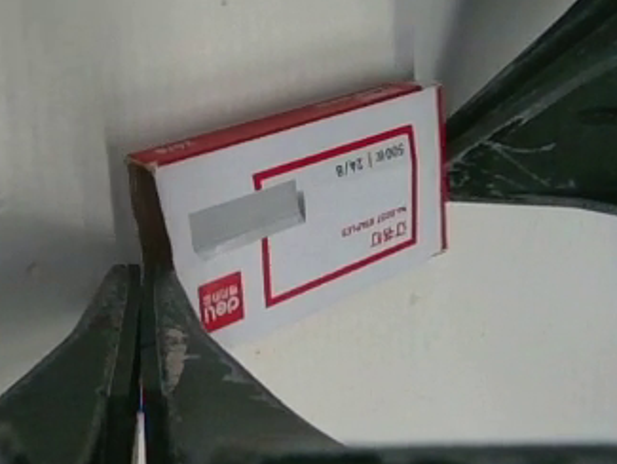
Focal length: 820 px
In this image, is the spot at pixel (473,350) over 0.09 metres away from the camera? yes
